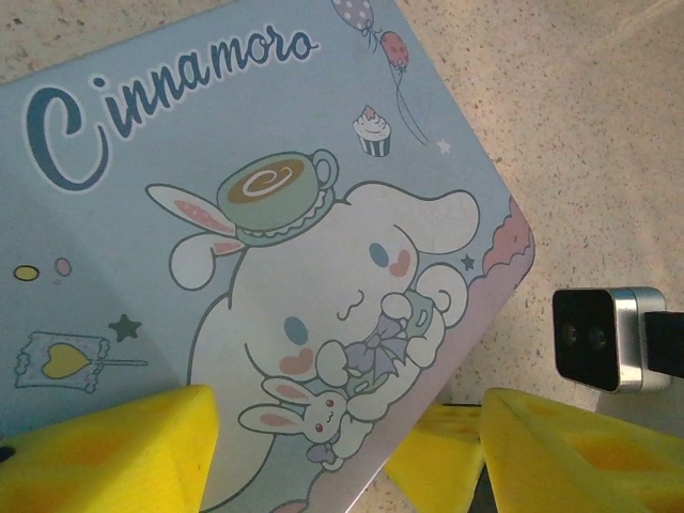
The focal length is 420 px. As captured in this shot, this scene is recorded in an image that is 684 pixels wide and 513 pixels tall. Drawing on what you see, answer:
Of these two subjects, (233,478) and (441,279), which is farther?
(441,279)

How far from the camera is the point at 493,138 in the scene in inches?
10.91

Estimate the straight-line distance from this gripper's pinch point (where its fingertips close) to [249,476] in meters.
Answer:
0.029

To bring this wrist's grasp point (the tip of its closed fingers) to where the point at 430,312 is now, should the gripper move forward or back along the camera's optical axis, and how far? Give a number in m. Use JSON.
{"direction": "forward", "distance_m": 0.037}

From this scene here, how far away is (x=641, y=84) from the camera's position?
1.313 ft

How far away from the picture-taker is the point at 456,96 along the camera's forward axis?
266mm

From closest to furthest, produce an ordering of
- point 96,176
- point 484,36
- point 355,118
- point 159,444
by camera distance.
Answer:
point 159,444
point 96,176
point 355,118
point 484,36

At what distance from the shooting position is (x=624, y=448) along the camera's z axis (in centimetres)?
6.8

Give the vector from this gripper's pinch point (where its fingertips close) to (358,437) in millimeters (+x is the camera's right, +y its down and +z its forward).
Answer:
(3, 15, 19)

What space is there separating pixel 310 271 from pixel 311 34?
0.072 meters

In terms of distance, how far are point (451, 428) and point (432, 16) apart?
9.74 inches

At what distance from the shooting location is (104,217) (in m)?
0.090

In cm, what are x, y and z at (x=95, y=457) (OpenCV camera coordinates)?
(-3.9, 3.2, 6.6)

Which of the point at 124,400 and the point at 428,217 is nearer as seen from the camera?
the point at 124,400

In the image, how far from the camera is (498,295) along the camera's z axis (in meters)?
0.146

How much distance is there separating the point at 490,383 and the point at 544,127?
0.194 metres

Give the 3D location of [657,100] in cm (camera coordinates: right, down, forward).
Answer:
(31.6, -15.5, 41.2)

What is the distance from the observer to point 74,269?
0.086m

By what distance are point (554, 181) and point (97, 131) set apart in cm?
29.9

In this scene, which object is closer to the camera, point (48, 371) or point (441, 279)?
point (48, 371)

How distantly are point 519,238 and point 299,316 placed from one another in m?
0.095

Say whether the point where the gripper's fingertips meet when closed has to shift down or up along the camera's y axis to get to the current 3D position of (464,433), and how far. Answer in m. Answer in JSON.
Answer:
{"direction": "down", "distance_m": 0.028}

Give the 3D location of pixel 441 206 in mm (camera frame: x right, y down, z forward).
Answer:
(33, -16, 139)

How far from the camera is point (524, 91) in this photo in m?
0.303

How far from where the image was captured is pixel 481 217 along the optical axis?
0.485ft

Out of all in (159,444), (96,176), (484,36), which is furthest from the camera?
(484,36)

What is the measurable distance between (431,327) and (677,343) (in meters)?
0.094
